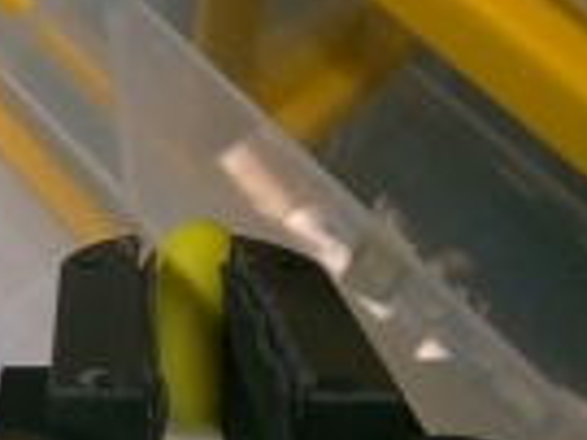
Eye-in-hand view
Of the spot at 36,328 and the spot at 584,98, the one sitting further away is the spot at 36,328.
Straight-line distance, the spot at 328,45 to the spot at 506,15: 10.5 cm.
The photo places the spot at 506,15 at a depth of 11.6 cm.
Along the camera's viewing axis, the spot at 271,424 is 7.9 cm out.
